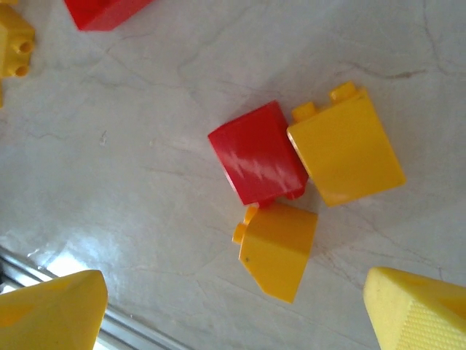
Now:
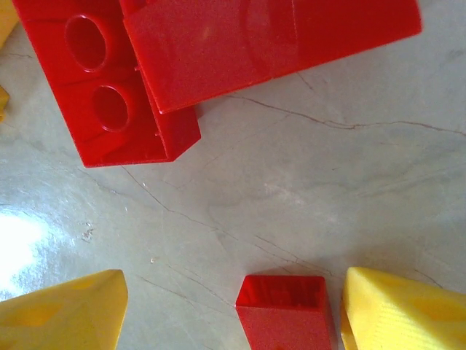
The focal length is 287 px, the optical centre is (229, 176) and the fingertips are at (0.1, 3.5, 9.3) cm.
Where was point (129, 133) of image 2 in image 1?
out of view
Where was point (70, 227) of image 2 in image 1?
[90, 137]
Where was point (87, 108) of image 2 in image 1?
out of view
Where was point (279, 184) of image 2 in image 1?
[220, 23]
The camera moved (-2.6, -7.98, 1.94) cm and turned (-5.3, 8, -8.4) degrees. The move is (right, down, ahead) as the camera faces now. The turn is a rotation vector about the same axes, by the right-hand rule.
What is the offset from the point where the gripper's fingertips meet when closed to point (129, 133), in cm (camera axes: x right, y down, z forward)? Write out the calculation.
Match in image 1: out of view, so can't triangulate
Depth ~ 7.9 cm
Right of the camera = (x - centre x) * depth / focal length = (129 - 229) * 7.9 / 287 = -2.8 cm
Down from the camera = (y - centre y) * depth / focal length = (133 - 176) * 7.9 / 287 = -1.2 cm
Offset = (right, down, depth) - fingertips = (-2.8, -1.2, 7.9) - (0.1, 3.5, 9.3) = (-2.9, -4.7, -1.4) cm
Between the fingers? no
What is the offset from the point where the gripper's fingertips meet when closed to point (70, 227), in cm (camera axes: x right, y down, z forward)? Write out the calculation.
Match in image 1: (90, 137)
Lens distortion: small
Corrected for the turn = (90, 137) rotated by (5.3, -8, 8.4) degrees = (43, 80)
Parallax in y = 80 - 227 = -147 px
Pixels from centre = 80 - 176 = -96 px
Depth = (focal length * move down - pixels from centre * move ahead) / parallax = (287 * (-7.98) - (-96) * 1.94) / (-147) = (-2290.26 - (-186.24)) / (-147) = -2104.02 / (-147) = 14.3 cm
Right of the camera = (x - centre x) * depth / focal length = (70 - 229) * 14.3 / 287 = -7.9 cm
Down from the camera = (y - centre y) * depth / focal length = (227 - 176) * 14.3 / 287 = 2.5 cm
Offset = (right, down, depth) - fingertips = (-7.9, 2.5, 14.3) - (0.1, 3.5, 9.3) = (-8.0, -1.0, 5.0) cm
Between the fingers? no
